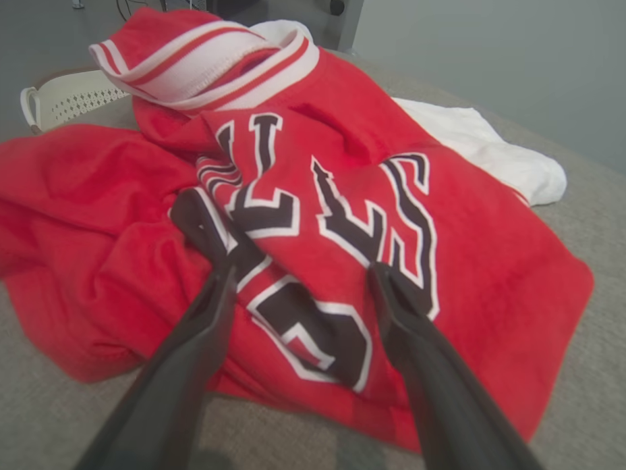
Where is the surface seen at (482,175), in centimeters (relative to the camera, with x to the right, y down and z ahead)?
(7.2, -2.5, 14.2)

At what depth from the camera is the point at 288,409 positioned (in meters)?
0.105

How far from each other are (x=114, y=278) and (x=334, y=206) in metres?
0.073

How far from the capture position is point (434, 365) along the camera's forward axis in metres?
0.067

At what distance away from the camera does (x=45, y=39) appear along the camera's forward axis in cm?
109.0

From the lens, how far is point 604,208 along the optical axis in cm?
20.5

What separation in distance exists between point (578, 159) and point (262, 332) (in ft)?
0.905

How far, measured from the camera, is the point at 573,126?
0.500 metres

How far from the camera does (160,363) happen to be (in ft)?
0.213

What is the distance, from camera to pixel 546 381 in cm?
10.3

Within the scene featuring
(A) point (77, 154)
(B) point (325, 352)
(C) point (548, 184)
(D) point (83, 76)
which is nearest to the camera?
(B) point (325, 352)

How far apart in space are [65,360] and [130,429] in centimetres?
7.2

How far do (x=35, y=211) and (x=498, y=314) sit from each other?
170mm

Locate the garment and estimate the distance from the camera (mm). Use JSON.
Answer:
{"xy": [471, 275], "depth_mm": 116}

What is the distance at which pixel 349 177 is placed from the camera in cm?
12.2

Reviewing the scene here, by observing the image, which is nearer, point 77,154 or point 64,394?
point 64,394

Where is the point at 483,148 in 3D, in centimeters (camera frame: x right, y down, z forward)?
(10.2, -5.2, 20.1)

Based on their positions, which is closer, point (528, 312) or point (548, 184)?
point (528, 312)
